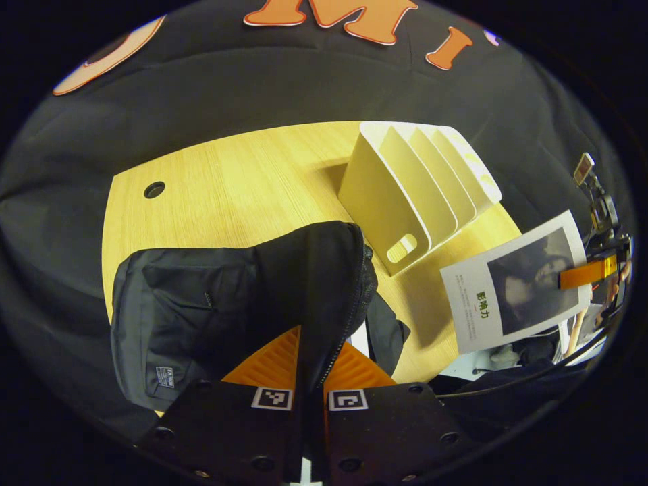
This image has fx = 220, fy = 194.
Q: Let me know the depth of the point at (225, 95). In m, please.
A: 0.355 m
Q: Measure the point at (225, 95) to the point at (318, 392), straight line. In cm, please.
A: 59.3 cm
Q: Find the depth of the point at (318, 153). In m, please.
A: 0.536 m
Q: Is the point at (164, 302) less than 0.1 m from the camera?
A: no
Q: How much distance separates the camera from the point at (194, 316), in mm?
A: 253 mm
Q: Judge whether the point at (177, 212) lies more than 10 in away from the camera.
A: yes
